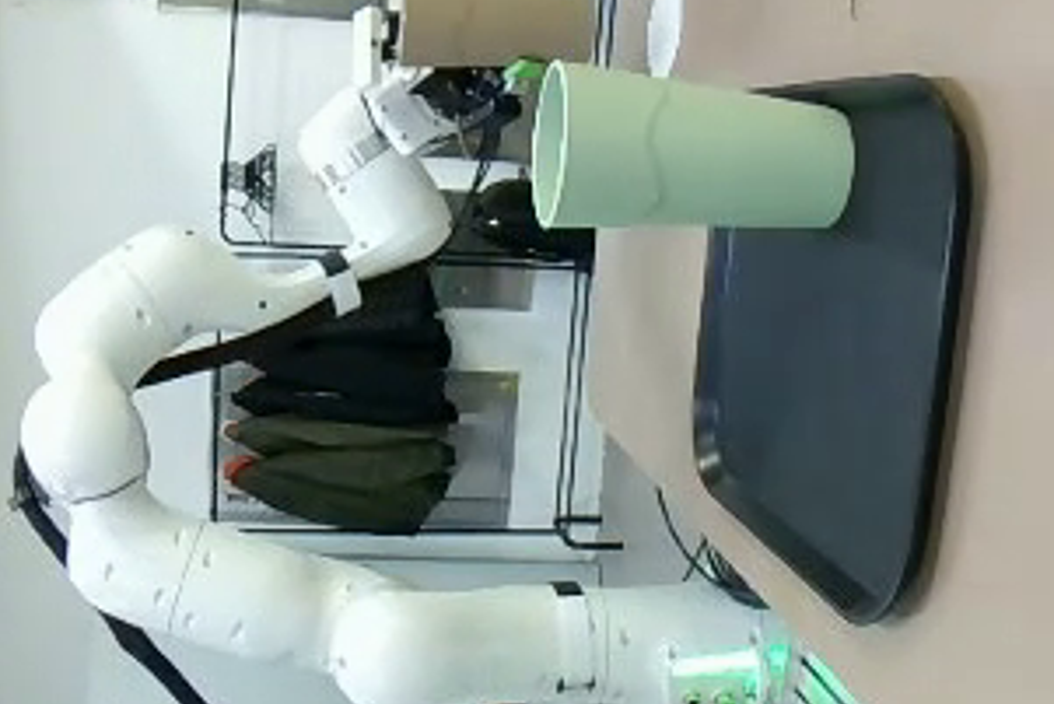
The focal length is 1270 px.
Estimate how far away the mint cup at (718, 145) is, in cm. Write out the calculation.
Actual span ≈ 16.6 cm
Edge pixels: (534, 145), (852, 145)
Span in the image = 852 - 534 = 318 px
Depth = focal length * actual span / span in the image = 1270 * 16.6 / 318 = 66.3 cm
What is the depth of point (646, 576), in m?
4.05
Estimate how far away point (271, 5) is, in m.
3.78
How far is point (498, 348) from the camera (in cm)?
451.6
